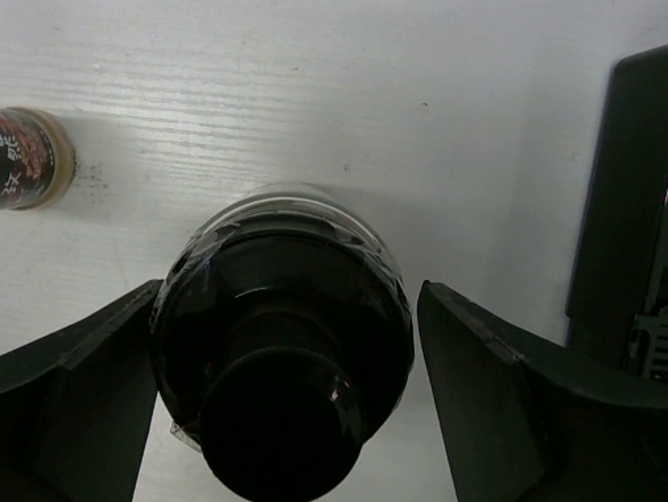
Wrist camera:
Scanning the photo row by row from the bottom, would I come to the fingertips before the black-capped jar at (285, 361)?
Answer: no
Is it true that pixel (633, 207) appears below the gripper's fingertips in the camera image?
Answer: no
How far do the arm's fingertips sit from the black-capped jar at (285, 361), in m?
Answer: 0.071
